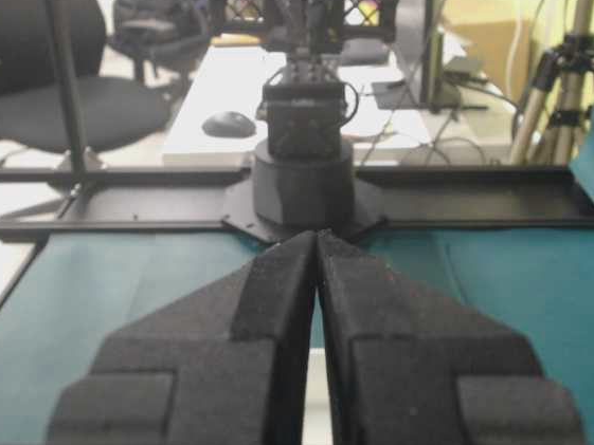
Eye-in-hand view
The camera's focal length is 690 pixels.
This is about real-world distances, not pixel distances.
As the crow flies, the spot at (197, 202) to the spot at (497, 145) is 54 centimetres.
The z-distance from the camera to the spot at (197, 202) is 95 centimetres.
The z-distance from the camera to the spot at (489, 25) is 230 centimetres.
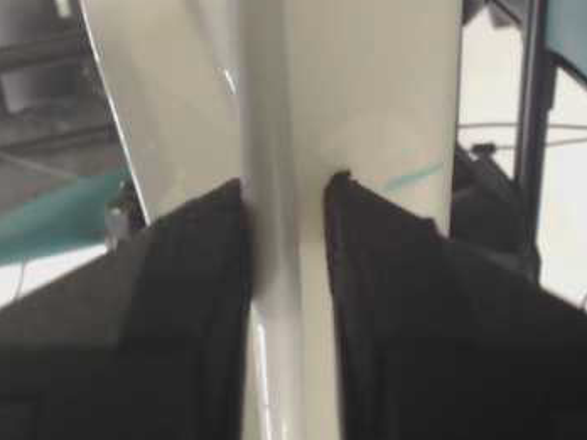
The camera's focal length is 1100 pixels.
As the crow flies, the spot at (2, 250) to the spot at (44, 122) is 56 centimetres.
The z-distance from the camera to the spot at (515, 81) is 101 centimetres.
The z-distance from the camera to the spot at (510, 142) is 107 centimetres.
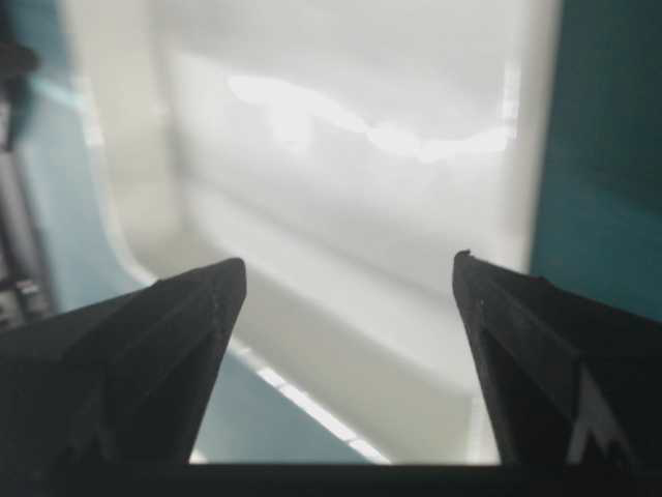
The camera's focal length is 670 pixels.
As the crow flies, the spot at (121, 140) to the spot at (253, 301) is 12 centimetres.
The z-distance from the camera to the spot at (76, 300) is 65 centimetres.
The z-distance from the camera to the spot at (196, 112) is 35 centimetres.
